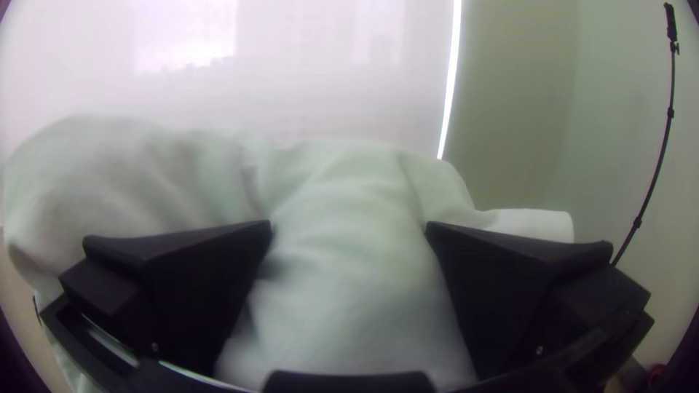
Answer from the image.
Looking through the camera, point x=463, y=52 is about 20 in away.
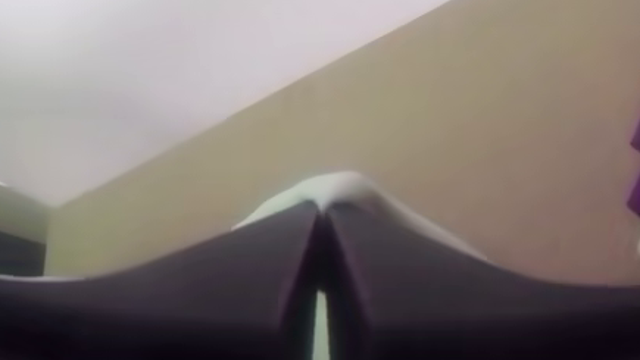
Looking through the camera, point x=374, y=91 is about 16 in away.
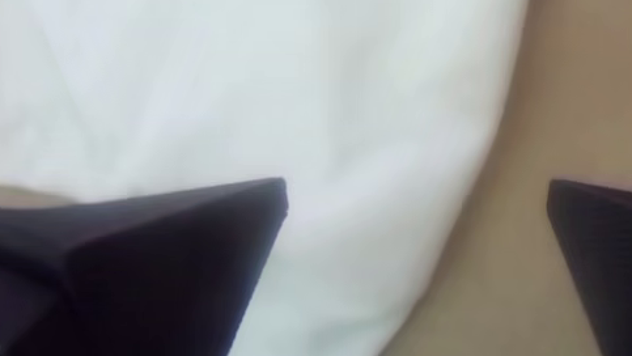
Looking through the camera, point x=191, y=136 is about 9 in away.
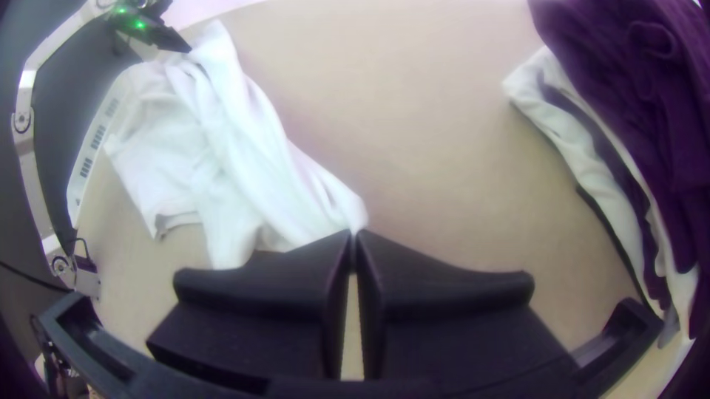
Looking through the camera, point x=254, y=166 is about 8 in away.
